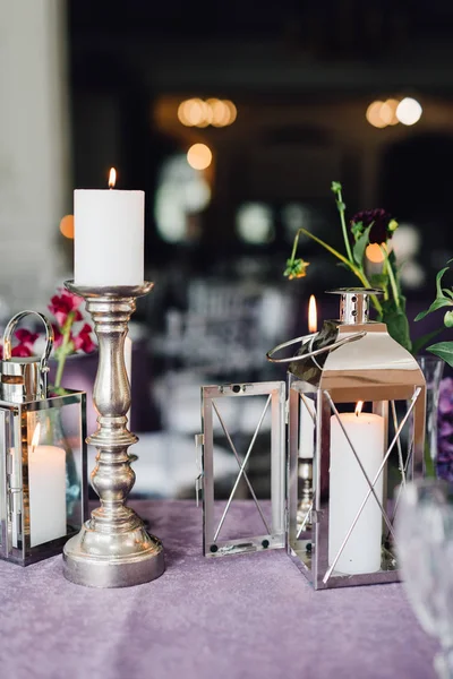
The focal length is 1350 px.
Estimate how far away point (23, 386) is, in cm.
111.9
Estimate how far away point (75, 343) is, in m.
1.30
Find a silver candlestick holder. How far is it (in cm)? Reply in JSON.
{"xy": [113, 473], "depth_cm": 109.6}
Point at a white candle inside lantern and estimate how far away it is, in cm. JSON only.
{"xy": [356, 492], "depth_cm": 109.3}
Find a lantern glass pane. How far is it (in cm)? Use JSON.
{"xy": [350, 482], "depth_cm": 109.2}
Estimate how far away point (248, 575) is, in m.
1.11
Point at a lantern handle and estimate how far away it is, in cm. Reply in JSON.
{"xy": [312, 352], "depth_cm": 108.2}
